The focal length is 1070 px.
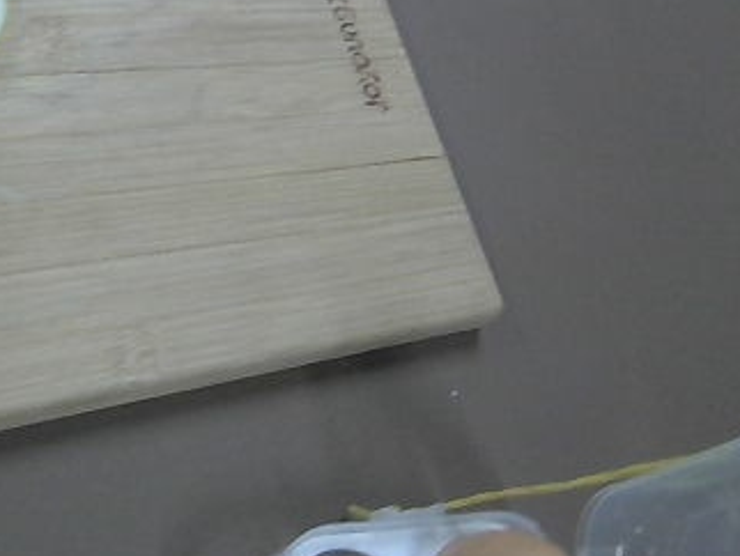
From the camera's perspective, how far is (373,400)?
14.72 inches

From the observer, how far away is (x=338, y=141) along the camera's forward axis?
39.1 cm

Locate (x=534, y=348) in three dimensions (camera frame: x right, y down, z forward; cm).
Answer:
(6.2, 2.6, 41.9)

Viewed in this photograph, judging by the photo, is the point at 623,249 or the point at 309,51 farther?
the point at 623,249

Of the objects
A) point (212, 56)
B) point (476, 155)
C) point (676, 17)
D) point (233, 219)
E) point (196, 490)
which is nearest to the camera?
point (196, 490)

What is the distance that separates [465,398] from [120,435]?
13.0 cm

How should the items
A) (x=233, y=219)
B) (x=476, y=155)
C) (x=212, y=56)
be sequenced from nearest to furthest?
(x=233, y=219)
(x=212, y=56)
(x=476, y=155)

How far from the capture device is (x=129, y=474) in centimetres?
32.1

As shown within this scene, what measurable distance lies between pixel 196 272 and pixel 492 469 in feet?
0.422

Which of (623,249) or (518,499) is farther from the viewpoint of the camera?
(623,249)

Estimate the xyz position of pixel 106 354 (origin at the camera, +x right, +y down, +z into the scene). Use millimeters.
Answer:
(-79, 23, 315)

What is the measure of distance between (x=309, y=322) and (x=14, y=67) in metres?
0.128

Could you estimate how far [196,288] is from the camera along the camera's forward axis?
339 millimetres

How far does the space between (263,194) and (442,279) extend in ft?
0.239

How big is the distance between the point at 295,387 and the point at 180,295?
0.054 meters

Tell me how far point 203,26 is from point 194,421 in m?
0.145

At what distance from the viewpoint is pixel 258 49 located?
1.282 ft

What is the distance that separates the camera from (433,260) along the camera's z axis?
391 mm

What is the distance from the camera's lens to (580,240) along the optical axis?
0.454 metres

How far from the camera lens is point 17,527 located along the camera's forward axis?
0.980 feet

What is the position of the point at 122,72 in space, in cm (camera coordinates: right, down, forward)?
(-8.4, -7.1, 35.7)

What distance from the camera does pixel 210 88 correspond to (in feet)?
1.224

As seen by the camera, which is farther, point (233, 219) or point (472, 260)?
point (472, 260)
